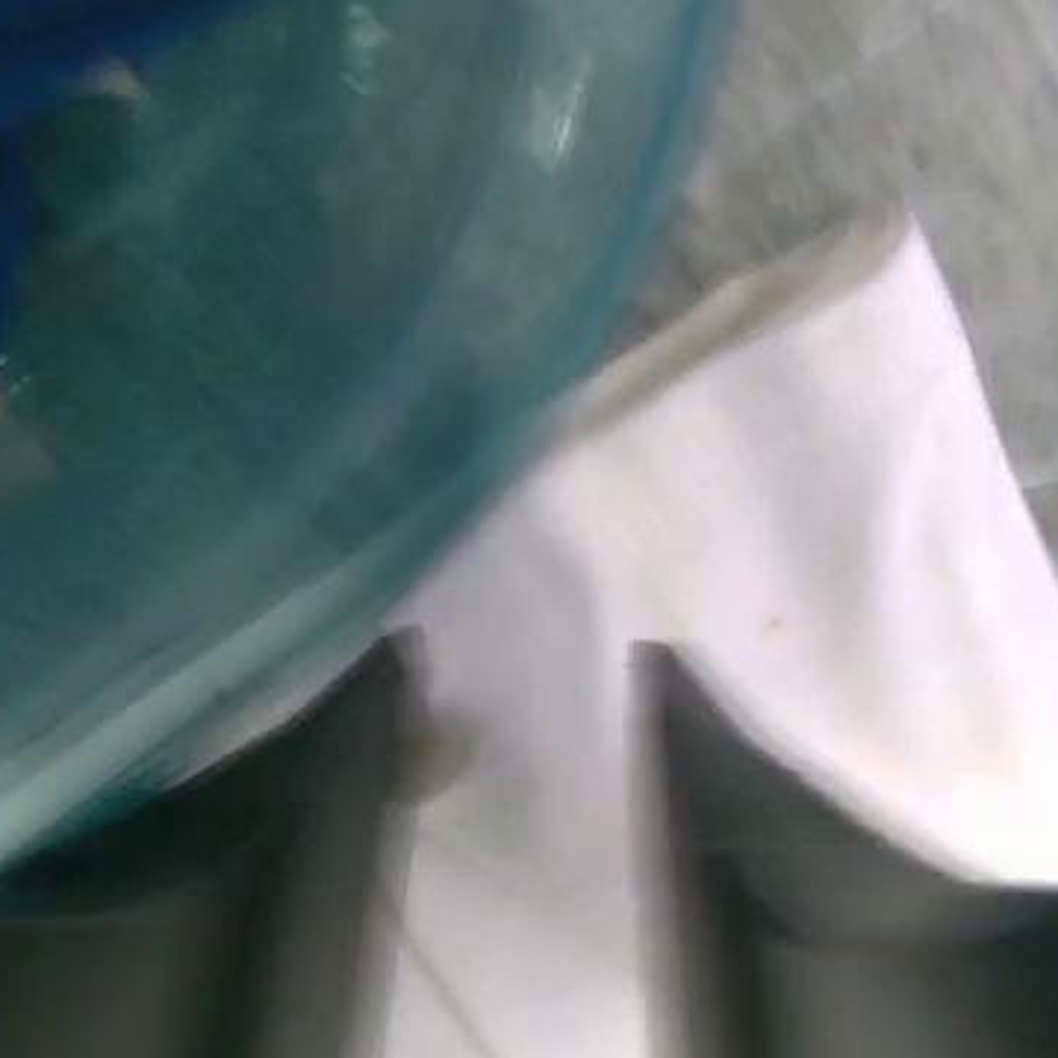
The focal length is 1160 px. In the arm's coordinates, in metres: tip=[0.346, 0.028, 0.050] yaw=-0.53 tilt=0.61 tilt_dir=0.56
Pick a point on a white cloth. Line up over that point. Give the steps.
White cloth: at (782, 496)
Spot straight below the gripper: (460, 560)
Gap right in the picture ≈ 0.054 m
Gap up in the picture ≈ 0.006 m
Picture right, in the arm's axes = (cos(yaw), sin(yaw)) = (cos(-0.53), sin(-0.53)) = (0.863, -0.506)
Picture up, in the arm's axes = (-sin(yaw), cos(yaw)) = (0.506, 0.863)
Move = gap right × picture right + gap up × picture up = 0.054 × (0.863, -0.506) + 0.006 × (0.506, 0.863) = (0.050, -0.022) m
Target = tip + move = (0.346, 0.028) + (0.050, -0.022) = (0.396, 0.006) m
Distance to move = √(0.050² + (-0.022)²) = 0.055 m
Already lined up (within 0.02 m)? 0.055 ≥ 0.02, so no
